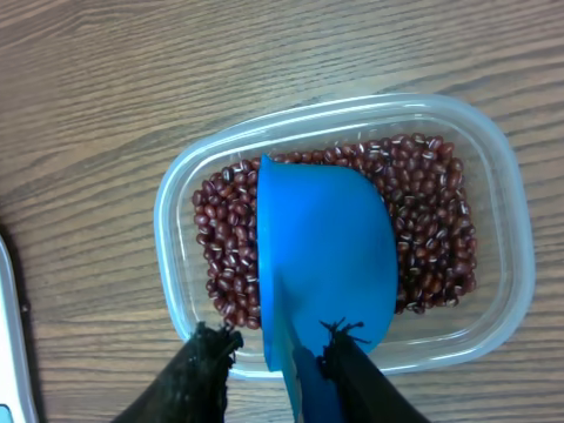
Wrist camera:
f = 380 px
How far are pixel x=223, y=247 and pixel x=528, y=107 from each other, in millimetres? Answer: 183 mm
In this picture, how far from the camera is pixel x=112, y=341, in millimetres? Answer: 265 mm
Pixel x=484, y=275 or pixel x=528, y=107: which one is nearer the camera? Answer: pixel x=484, y=275
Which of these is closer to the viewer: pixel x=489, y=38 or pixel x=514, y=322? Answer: pixel x=514, y=322
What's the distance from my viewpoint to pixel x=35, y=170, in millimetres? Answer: 269 mm
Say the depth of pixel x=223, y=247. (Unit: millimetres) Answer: 192 mm
